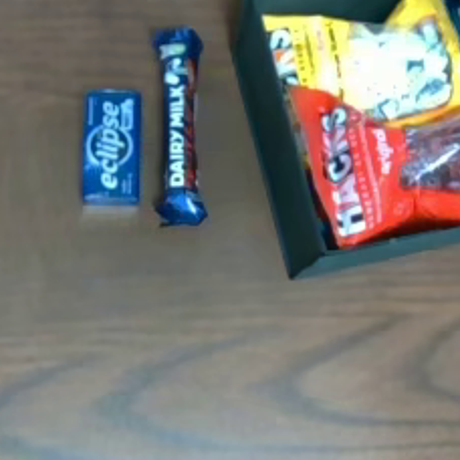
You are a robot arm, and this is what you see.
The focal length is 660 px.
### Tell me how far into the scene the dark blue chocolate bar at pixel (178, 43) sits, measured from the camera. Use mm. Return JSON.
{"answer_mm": 465}

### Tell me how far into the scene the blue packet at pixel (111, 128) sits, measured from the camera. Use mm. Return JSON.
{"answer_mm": 449}

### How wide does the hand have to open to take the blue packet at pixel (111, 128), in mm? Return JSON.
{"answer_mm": 38}

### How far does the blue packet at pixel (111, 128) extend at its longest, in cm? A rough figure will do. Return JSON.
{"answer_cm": 8}

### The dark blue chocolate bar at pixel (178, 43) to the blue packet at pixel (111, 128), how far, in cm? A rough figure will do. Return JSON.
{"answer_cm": 8}

